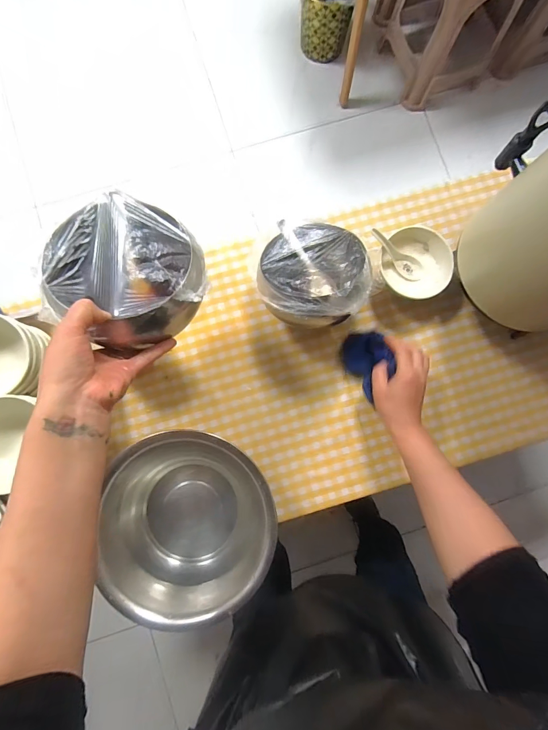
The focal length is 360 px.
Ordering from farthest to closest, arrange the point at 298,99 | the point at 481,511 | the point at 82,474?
1. the point at 298,99
2. the point at 481,511
3. the point at 82,474

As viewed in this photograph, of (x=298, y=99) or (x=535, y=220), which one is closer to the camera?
(x=535, y=220)

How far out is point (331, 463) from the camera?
0.616 m

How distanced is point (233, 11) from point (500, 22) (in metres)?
1.075

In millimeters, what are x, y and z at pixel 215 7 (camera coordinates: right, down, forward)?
(-255, -1552, 1554)

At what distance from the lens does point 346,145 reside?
143.1 centimetres

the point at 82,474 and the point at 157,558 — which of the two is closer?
the point at 82,474

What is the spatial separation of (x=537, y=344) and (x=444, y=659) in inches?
21.18

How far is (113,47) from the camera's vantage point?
1.383m

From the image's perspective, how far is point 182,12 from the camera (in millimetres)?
1544

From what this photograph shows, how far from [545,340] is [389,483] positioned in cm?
37.0

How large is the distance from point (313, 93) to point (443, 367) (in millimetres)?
1416

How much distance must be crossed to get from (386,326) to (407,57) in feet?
4.514

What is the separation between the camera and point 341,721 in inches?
11.13

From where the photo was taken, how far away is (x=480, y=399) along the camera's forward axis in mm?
639

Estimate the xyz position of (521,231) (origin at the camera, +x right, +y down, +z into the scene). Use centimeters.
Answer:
(32.1, -17.3, 46.4)

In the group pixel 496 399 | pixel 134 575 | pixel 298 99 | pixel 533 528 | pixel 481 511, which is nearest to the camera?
pixel 481 511

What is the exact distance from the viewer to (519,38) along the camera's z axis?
1.324 m

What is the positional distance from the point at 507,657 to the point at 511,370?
463mm

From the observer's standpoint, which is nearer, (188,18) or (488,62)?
(488,62)

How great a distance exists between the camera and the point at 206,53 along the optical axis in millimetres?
1511

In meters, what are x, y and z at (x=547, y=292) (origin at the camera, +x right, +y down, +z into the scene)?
(0.384, -0.102, 0.502)

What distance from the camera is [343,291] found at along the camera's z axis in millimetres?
486
